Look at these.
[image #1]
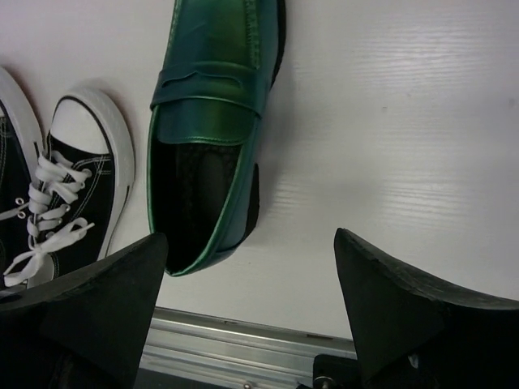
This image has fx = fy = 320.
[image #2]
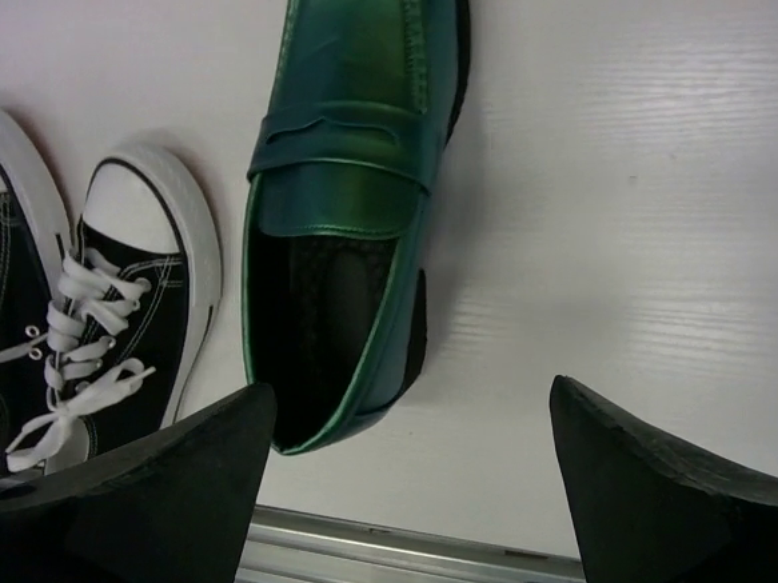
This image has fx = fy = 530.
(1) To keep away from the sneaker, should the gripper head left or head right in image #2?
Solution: Right
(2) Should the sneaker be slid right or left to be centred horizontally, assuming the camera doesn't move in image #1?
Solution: Right
